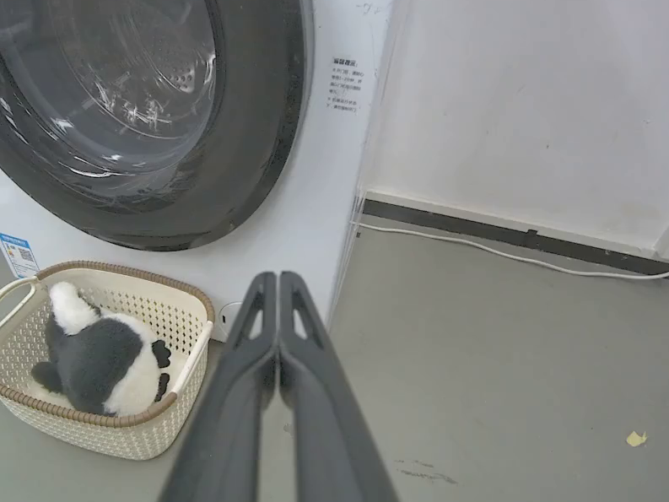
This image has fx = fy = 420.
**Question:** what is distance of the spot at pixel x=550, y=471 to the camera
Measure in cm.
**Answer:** 63.1

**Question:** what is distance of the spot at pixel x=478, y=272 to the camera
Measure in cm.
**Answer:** 97.1

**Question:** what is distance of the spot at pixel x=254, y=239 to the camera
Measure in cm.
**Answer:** 52.4

